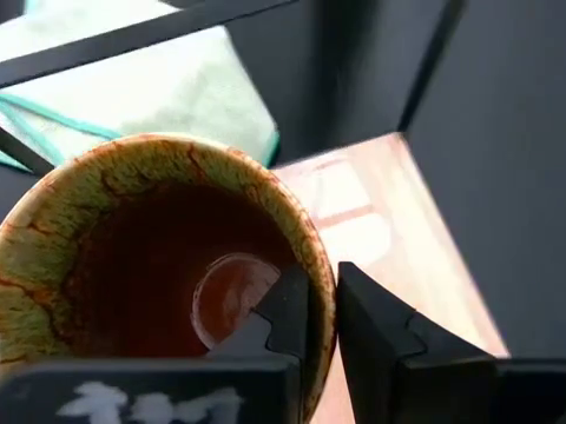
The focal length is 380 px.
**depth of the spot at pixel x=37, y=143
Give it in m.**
0.317

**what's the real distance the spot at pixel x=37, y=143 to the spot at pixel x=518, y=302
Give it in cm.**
39.3

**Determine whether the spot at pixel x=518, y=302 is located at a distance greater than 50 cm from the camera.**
No.

